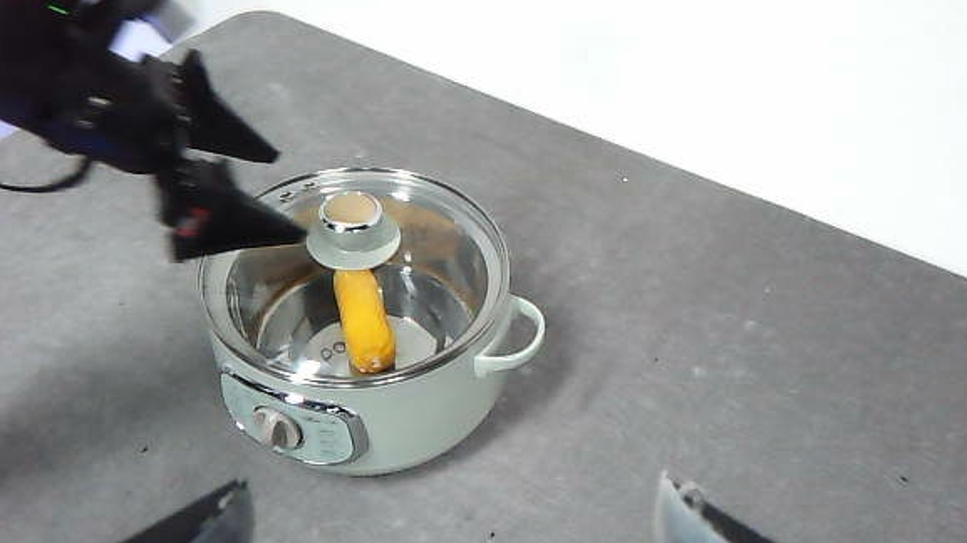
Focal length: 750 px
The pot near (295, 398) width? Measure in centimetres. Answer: About 24.2 cm, judging by the image.
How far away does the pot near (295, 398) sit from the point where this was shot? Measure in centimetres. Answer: Somewhere near 52.7 cm.
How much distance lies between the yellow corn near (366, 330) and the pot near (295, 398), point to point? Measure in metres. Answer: Roughly 0.095 m in a straight line.
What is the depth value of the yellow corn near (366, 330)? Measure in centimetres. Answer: That's 59.7 cm.
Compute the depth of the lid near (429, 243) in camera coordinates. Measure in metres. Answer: Close to 0.654 m.
